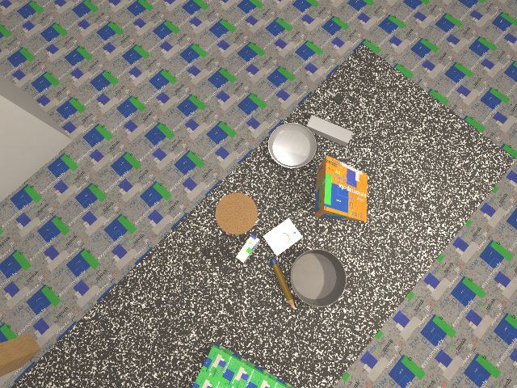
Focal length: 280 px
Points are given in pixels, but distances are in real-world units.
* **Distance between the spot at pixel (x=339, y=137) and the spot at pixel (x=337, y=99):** 12.0 cm
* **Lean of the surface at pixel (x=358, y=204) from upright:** 50 deg
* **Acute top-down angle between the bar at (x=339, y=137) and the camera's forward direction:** 63 deg
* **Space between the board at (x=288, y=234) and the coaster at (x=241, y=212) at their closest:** 3.3 cm
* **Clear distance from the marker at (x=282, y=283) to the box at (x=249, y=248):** 4.5 cm
